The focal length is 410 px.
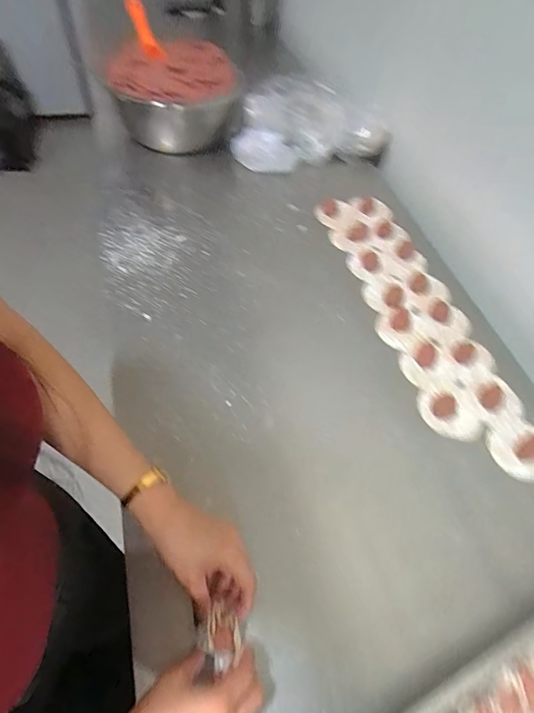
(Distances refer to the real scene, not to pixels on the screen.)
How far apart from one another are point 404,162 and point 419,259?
405mm

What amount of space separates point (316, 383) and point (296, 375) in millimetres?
31

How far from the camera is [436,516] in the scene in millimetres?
505

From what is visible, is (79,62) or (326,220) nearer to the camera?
(326,220)

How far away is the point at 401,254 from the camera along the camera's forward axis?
75.0 centimetres

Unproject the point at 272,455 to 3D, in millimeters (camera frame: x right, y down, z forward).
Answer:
(7, 130, 539)

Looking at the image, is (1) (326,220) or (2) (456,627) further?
(1) (326,220)

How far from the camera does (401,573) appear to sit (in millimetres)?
468

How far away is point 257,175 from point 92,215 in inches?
13.93

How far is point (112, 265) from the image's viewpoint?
69.7 centimetres

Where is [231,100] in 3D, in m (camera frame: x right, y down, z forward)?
(-0.083, -0.594, 0.955)

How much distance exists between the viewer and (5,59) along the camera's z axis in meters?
2.084

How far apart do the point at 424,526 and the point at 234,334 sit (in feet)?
1.214

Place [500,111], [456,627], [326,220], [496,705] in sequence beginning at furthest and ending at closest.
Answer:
1. [326,220]
2. [500,111]
3. [456,627]
4. [496,705]

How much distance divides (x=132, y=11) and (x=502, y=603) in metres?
1.174

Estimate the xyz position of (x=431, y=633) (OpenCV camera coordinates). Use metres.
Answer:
(0.173, 0.290, 0.430)

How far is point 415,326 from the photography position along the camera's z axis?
26.14 inches

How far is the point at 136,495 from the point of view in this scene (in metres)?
0.396

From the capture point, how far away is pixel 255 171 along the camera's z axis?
90.3 centimetres

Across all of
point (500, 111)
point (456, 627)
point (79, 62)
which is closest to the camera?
point (456, 627)

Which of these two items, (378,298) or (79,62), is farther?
(79,62)

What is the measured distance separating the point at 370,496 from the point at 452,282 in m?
0.421

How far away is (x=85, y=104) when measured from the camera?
213.5 centimetres
